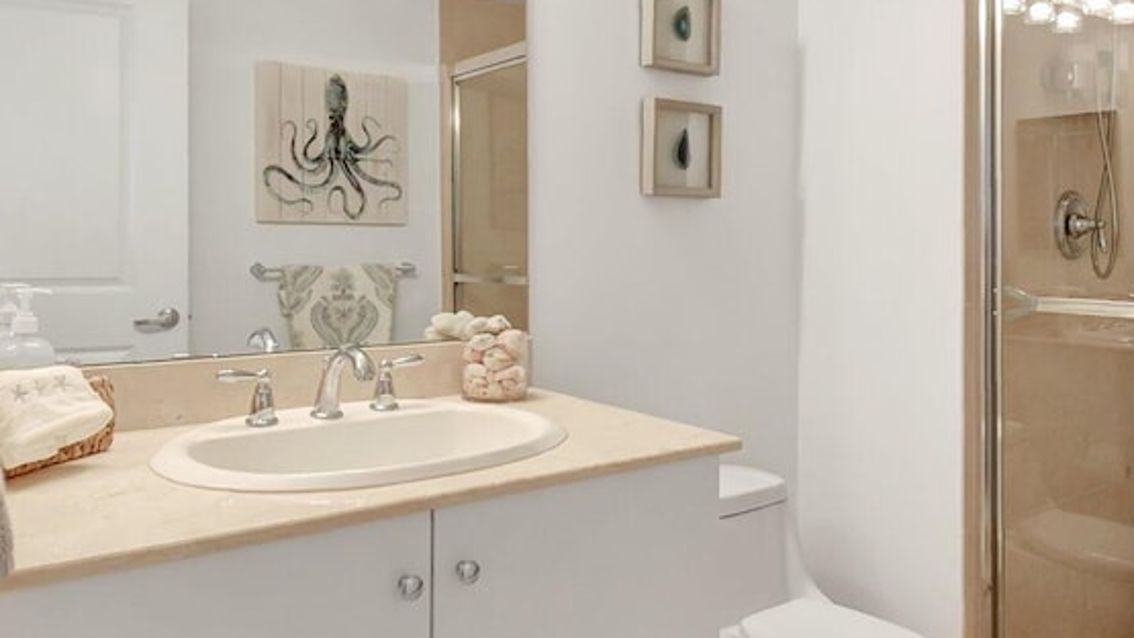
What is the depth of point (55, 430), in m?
1.241
